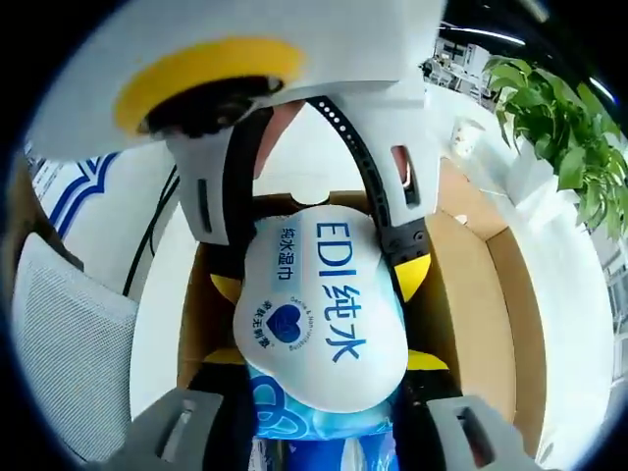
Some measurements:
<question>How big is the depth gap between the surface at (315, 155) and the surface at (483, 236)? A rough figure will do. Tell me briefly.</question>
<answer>About 12 centimetres.</answer>
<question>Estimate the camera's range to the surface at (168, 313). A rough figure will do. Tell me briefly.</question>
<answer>18 centimetres.</answer>
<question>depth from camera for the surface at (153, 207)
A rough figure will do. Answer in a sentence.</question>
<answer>I'd estimate 125 centimetres.</answer>
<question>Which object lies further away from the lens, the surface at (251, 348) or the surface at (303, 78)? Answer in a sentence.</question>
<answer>I'd go with the surface at (251, 348).</answer>
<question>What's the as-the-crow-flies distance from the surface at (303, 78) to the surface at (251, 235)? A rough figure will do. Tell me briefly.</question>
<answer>Approximately 8 centimetres.</answer>
